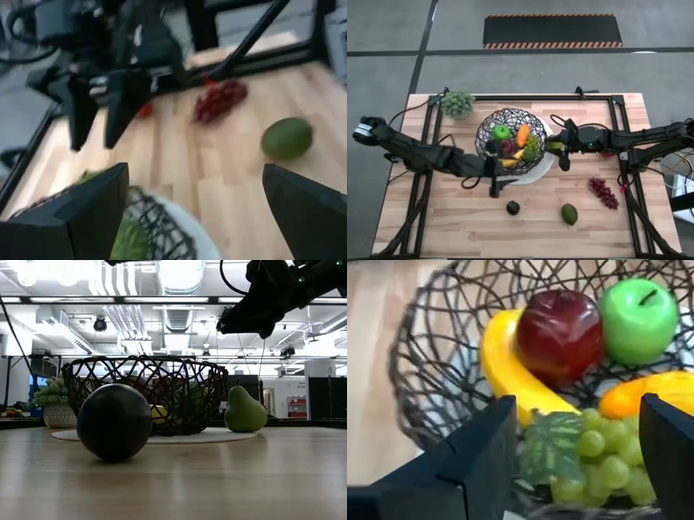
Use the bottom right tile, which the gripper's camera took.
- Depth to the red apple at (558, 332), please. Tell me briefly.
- 27.7 centimetres from the camera.
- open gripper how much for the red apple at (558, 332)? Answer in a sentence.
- It's about 7.2 centimetres across.
